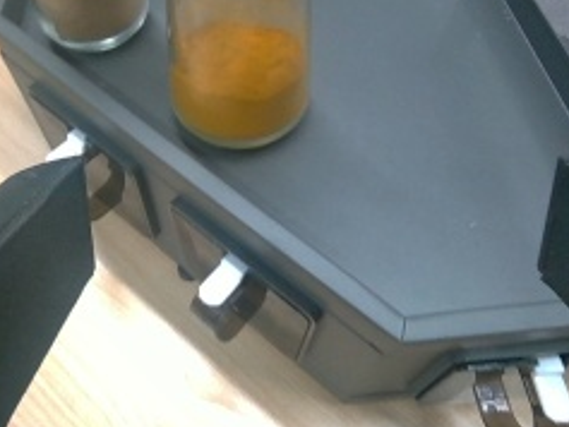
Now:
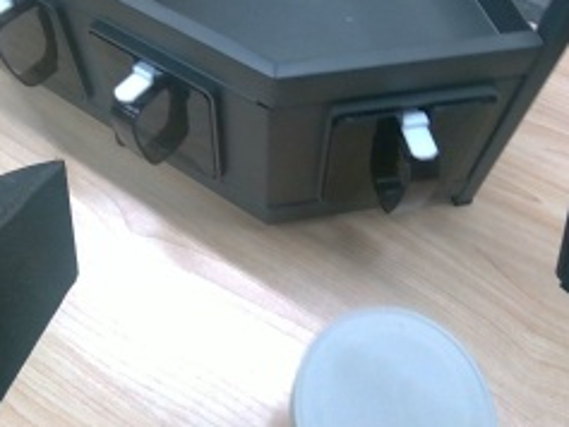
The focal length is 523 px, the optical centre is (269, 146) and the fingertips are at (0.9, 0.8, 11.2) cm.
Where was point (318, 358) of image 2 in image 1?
out of view
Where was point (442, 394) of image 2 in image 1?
out of view
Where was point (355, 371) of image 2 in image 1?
out of view
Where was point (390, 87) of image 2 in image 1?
[525, 339]
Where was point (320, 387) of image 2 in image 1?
out of view
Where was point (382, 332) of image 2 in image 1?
out of view
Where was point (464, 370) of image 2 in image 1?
out of view
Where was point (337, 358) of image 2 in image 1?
out of view
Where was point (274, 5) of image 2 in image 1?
[387, 195]
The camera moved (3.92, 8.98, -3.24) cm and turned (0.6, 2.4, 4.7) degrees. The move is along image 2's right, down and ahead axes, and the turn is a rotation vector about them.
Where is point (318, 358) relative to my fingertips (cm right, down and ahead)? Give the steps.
Match in image 1: out of view, so can't triangulate
Depth ~ 14.5 cm
Right of the camera = (x - centre x) * depth / focal length = (318 - 269) * 14.5 / 523 = 1.4 cm
Down from the camera = (y - centre y) * depth / focal length = (358 - 146) * 14.5 / 523 = 5.9 cm
From the fingertips = (right, down, depth) - fingertips = (1.4, 5.9, 14.5) - (0.9, 0.8, 11.2) = (0.5, 5.1, 3.3) cm
Would closing now pinch that exact spot? no
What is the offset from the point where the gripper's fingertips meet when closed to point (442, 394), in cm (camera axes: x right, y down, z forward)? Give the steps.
Match in image 1: out of view, so can't triangulate
Depth ~ 14.1 cm
Right of the camera = (x - centre x) * depth / focal length = (442 - 269) * 14.1 / 523 = 4.7 cm
Down from the camera = (y - centre y) * depth / focal length = (394 - 146) * 14.1 / 523 = 6.7 cm
From the fingertips = (right, down, depth) - fingertips = (4.7, 6.7, 14.1) - (0.9, 0.8, 11.2) = (3.8, 5.9, 2.9) cm
Would closing now pinch that exact spot? no
